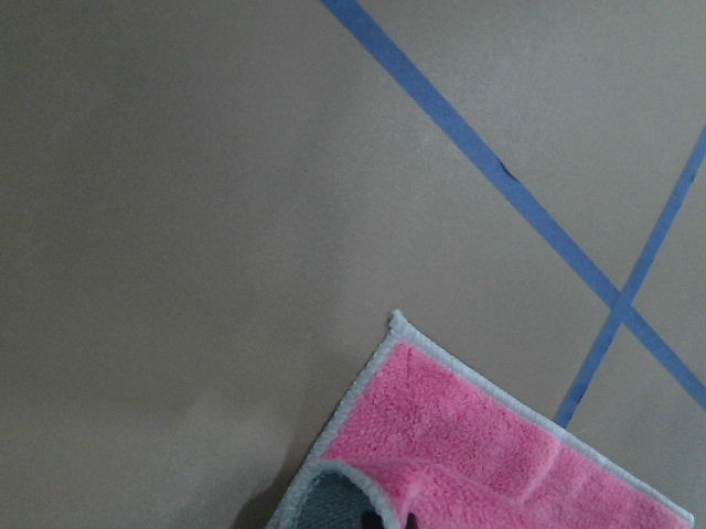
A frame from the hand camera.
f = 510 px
### How far off is the surface at 366,50 from whoever took this picture, in centimeters? Tell me briefly.
Roughly 18.9 cm from the viewpoint.

### So is the surface at 200,403 further from the camera than 40 cm, would you say? Answer yes or no.
no

### Of the two, the surface at 142,365 and the surface at 474,132, which one is farther back? Answer in a sentence.
The surface at 474,132 is the more distant one.

### Measure how far the surface at 474,132 and the surface at 200,403 are from each other. Give it in centimeters. Answer in a sentence.
They're about 14.9 cm apart.

### If I'm looking through this camera, how far away is the surface at 56,346, in centimeters? Tell me briefly.
Close to 15.2 cm.

### Verify: the surface at 157,282 has smaller depth from the camera than the surface at 430,424. Answer yes or no.
yes

### The surface at 430,424 to the surface at 142,365, how far, in centimeters? Answer in a sentence.
They're about 11.3 cm apart.

